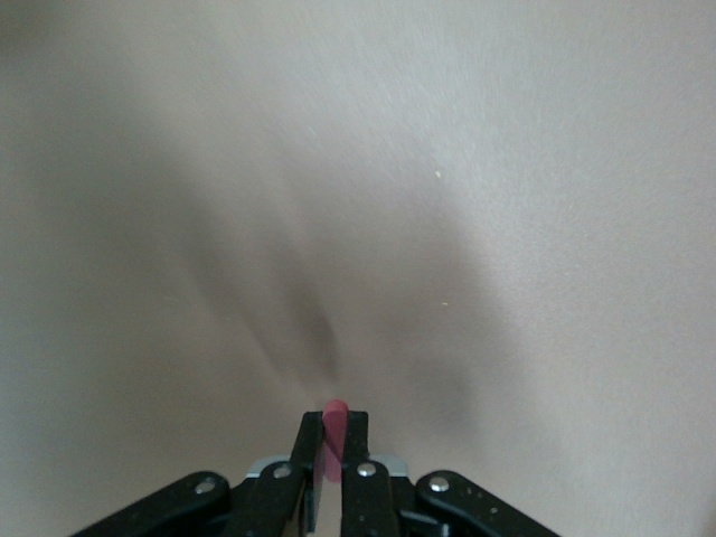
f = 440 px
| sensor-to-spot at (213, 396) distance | 190 millimeters |
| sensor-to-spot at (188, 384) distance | 190 millimeters |
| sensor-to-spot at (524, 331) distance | 174 millimeters |
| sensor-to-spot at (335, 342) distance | 181 millimeters |
